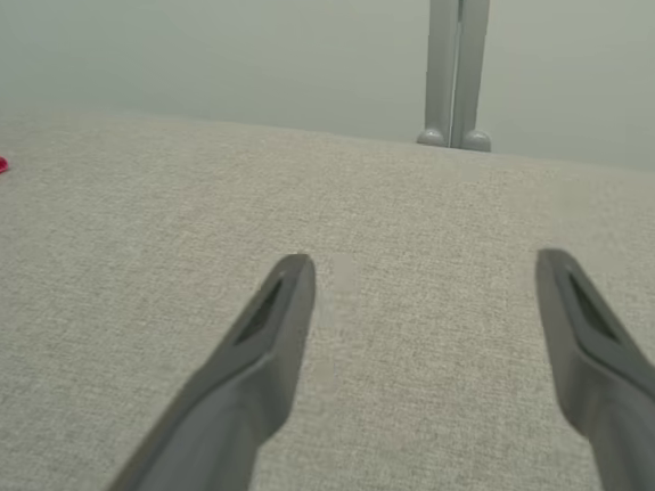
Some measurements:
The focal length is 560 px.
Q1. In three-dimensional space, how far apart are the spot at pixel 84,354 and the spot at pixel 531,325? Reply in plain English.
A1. About 0.202 meters.

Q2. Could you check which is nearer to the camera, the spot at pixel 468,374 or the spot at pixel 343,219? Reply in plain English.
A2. That would be the spot at pixel 468,374.

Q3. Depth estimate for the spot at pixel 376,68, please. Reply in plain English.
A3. Somewhere near 0.752 meters.

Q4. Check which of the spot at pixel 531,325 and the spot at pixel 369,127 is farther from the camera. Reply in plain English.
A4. The spot at pixel 369,127, by depth.

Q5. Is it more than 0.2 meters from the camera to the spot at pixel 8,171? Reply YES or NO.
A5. YES

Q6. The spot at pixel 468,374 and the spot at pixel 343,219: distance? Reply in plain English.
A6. Looks like 0.134 meters.

